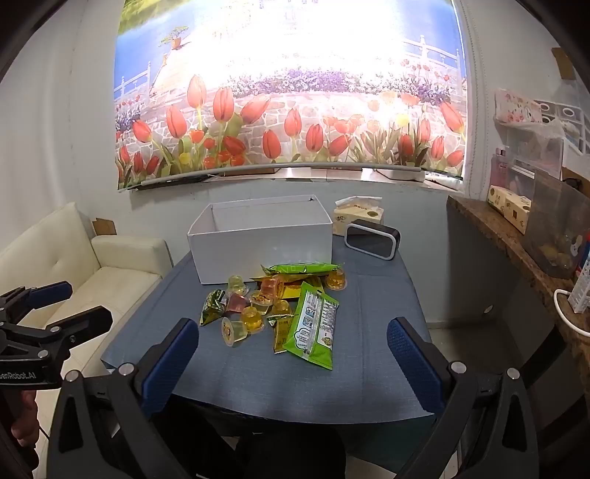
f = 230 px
The range from the camera to the spot at pixel (260, 270) is 46 centimetres.
In the depth comparison of the spot at pixel (389, 294) and the spot at pixel (273, 136), the closer one is the spot at pixel (389, 294).
The range from the camera to the spot at pixel (350, 210) is 60 centimetres.
The spot at pixel (308, 362) lies at roughly 30 centimetres from the camera.
